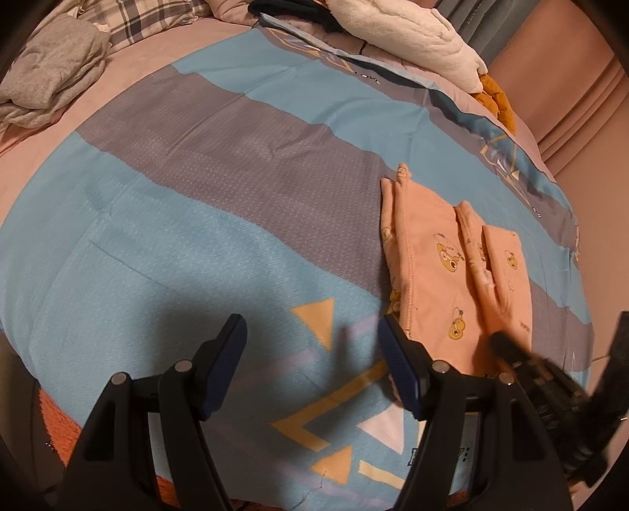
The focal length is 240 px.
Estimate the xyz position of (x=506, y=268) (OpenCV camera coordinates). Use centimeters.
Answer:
(21.8, 1.2, 21.2)

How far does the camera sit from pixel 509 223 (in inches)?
13.38

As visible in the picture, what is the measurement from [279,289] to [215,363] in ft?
0.271

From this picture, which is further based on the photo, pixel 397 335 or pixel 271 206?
pixel 271 206

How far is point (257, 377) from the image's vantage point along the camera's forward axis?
12.6 centimetres

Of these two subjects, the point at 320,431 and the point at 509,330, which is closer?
the point at 320,431

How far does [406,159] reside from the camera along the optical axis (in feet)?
0.934

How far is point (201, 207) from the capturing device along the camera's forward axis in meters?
0.162

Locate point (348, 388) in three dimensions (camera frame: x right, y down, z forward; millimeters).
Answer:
(22, 85, 140)

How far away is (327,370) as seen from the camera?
14.2cm

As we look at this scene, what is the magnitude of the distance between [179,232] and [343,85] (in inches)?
14.52

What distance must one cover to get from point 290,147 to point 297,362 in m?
0.194

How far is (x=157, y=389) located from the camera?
0.206 feet

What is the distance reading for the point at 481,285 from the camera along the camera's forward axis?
0.632ft

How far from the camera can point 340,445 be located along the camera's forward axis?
0.394 feet

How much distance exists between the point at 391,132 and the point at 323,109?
0.104 m

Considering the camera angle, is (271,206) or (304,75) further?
(304,75)
